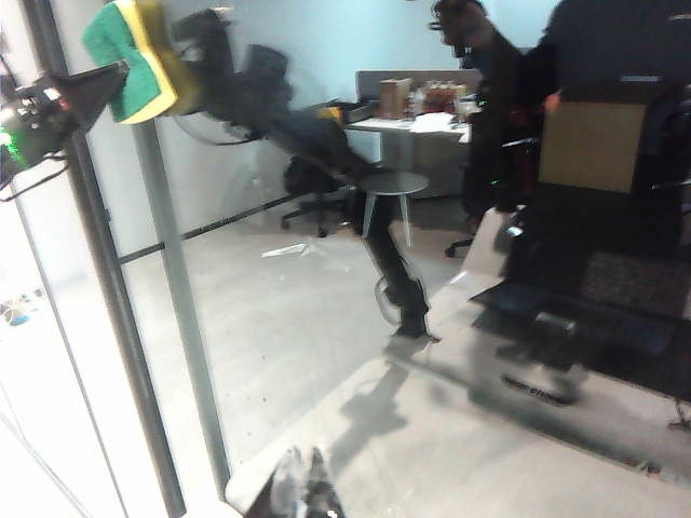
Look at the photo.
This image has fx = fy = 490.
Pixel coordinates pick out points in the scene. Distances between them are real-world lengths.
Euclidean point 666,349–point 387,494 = 69.0 centimeters.
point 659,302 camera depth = 118.0 centimeters.
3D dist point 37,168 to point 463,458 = 79.8 centimeters.
